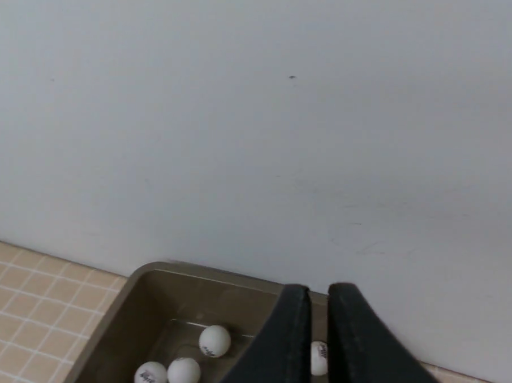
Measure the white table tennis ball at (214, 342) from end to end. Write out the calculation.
Actual size ≈ 4.0 cm
Opposite edges: (214, 325), (214, 357)
Size in the image = 357 − 325 = 32 px
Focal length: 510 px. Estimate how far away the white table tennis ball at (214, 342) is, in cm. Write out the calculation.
Depth = focal length × actual size ÷ size in the image = 510 × 4.0 ÷ 32 = 63.8 cm
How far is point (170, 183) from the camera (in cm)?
56.0
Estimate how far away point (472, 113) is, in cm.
35.3
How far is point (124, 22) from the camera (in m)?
0.41
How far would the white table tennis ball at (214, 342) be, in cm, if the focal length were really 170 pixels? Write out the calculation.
Depth = focal length × actual size ÷ size in the image = 170 × 4.0 ÷ 32 = 21.2 cm
